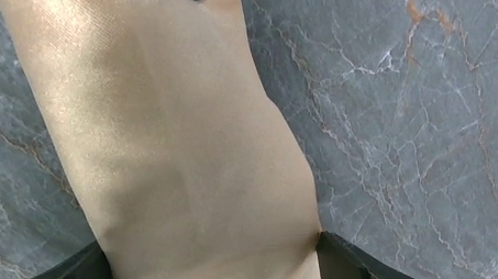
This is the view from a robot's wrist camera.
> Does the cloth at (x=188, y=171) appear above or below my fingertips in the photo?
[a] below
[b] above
b
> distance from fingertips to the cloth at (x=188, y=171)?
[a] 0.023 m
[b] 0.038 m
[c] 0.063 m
b
